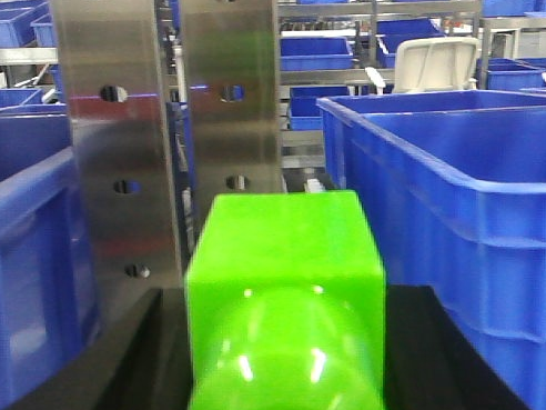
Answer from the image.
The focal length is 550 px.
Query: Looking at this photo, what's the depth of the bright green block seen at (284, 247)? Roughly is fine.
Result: 10cm
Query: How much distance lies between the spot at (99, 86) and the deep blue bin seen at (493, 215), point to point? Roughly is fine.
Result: 19cm
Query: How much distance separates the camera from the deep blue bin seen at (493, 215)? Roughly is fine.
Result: 25cm
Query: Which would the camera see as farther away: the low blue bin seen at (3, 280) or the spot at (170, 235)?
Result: The spot at (170, 235)
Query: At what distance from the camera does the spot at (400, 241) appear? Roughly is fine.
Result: 41cm
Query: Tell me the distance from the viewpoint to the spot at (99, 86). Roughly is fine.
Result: 26cm
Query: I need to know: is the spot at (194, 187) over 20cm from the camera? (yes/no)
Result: Yes
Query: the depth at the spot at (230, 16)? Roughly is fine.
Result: 25cm
